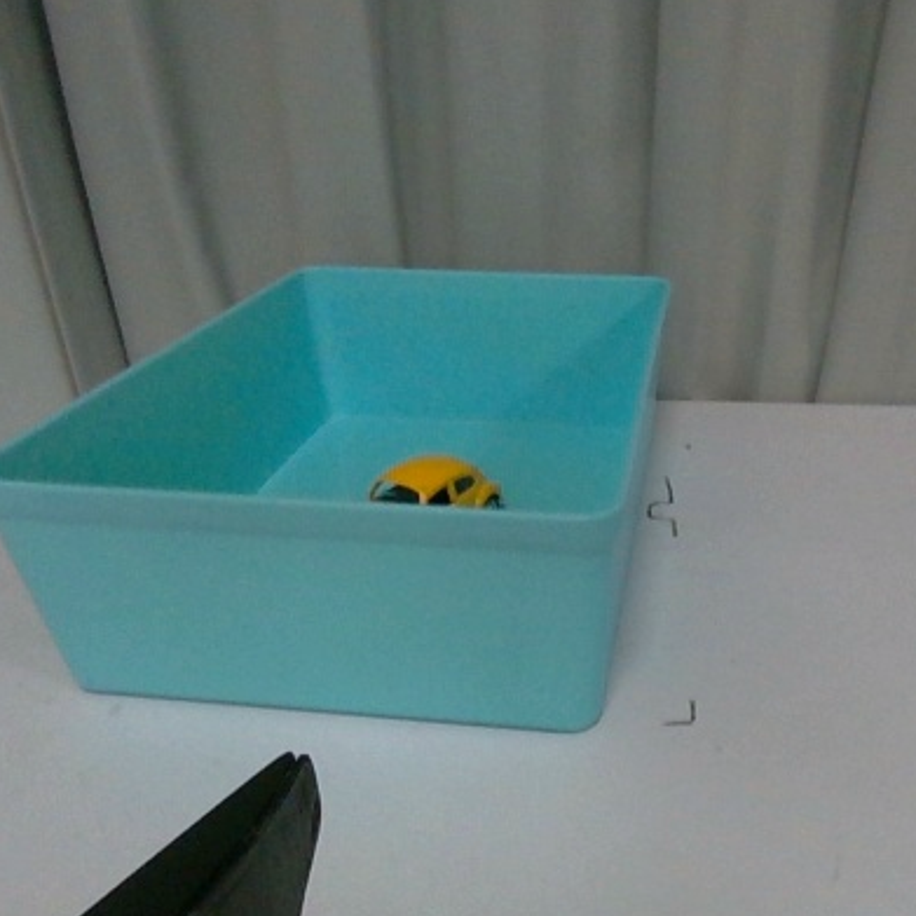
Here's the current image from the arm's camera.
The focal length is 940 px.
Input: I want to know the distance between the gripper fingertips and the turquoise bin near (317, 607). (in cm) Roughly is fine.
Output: 28 centimeters
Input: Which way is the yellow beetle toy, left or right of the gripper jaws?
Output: left
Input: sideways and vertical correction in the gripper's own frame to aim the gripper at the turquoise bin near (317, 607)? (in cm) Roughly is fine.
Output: left by 11 centimeters, then down by 12 centimeters
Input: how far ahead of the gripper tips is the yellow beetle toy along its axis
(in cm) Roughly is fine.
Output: 38 centimeters
